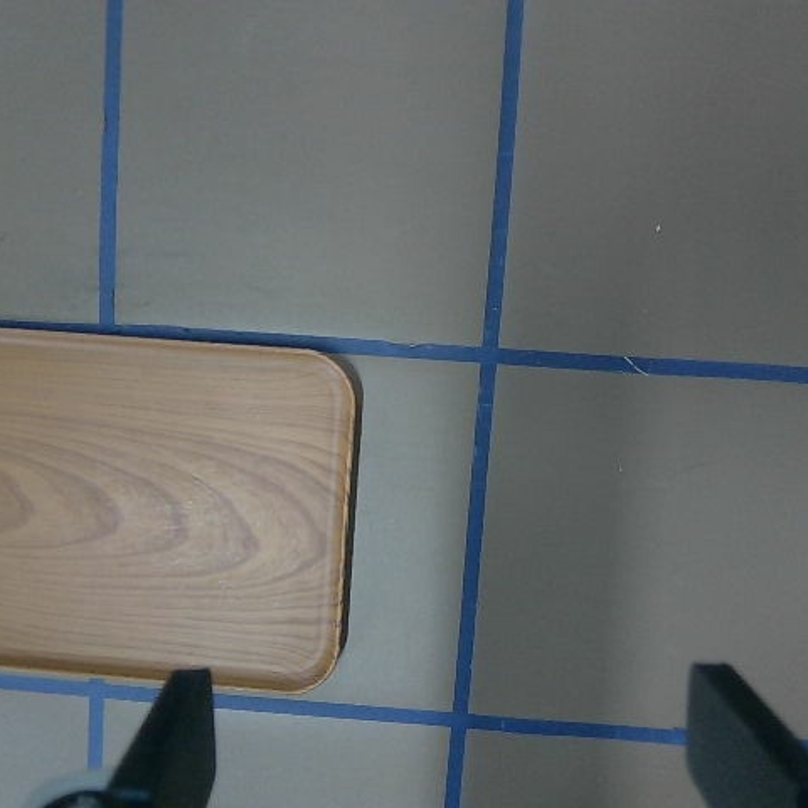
(1) How much more forward travel do the fingers need to be level with the tray located at (101, 505)? Tell me briefly.
Solution: 34.2 cm or so.
(2) how much to nudge the hand left or right for the tray located at (101, 505)
Tell me briefly.
Solution: Just about 19.9 cm left.
